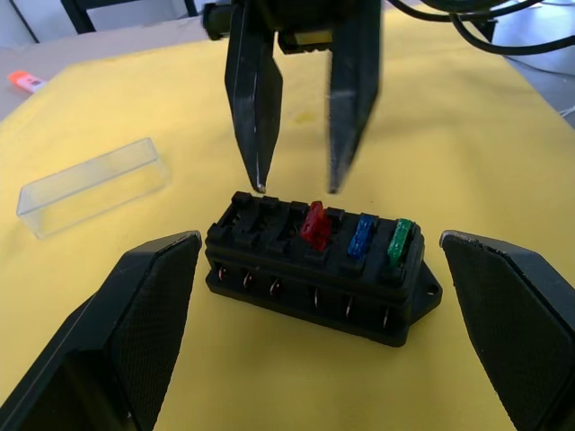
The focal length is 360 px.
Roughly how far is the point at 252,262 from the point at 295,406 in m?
0.056

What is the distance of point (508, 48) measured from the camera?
24.8cm

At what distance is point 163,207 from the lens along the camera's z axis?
21.9 centimetres

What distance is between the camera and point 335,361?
13.4cm

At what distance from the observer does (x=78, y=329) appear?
0.060 metres

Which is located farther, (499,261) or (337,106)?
(337,106)

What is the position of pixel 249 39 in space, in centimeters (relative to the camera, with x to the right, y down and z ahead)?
(-1.4, -6.5, 13.4)

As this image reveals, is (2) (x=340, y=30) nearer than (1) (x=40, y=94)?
Yes

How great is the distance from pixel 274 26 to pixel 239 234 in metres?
0.086

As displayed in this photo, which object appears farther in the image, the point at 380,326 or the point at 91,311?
the point at 380,326

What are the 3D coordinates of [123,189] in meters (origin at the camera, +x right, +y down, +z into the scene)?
(-0.110, -0.014, 0.240)

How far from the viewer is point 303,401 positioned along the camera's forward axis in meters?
0.124

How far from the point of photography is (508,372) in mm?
70

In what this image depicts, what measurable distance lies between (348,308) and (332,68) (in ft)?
0.290

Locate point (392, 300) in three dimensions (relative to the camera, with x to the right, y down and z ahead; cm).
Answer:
(3.8, 3.2, 12.5)

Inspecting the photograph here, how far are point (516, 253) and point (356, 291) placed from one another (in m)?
0.064

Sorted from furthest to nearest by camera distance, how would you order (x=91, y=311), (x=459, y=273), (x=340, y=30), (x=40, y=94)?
(x=40, y=94)
(x=340, y=30)
(x=459, y=273)
(x=91, y=311)

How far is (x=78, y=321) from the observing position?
61 millimetres

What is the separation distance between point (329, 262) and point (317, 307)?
0.073ft

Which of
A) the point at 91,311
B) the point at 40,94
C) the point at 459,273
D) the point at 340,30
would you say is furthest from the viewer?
the point at 40,94

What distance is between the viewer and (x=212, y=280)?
0.165 meters

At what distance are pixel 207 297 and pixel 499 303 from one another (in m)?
0.127

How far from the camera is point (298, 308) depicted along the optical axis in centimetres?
14.7
